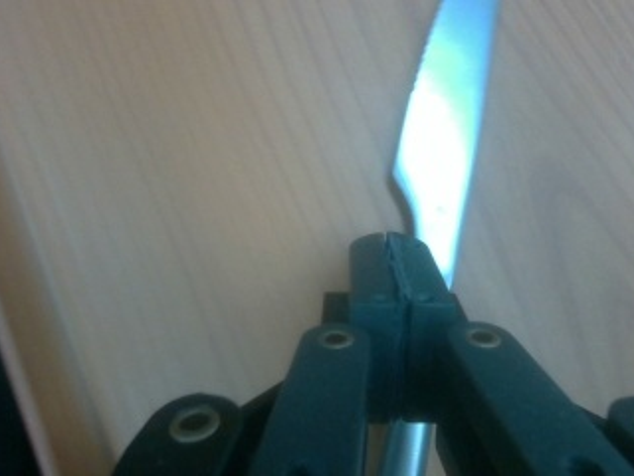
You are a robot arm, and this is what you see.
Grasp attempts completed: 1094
(1) How much greater is the camera distance to the knife at (442,127) than to the point at (399,342)?
Solution: 0.048 metres
(2) Work out how far the point at (341,328) is from the camera's viewpoint.
Solution: 0.072 metres
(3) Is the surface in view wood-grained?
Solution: Yes, it is.
(4) How far is the knife at (442,127) away from the point at (399,342)?
Solution: 0.073 metres
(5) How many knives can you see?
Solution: There is one knife.
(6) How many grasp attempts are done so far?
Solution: 1094 grasp attempts
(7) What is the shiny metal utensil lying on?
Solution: A light wood-grain surface.
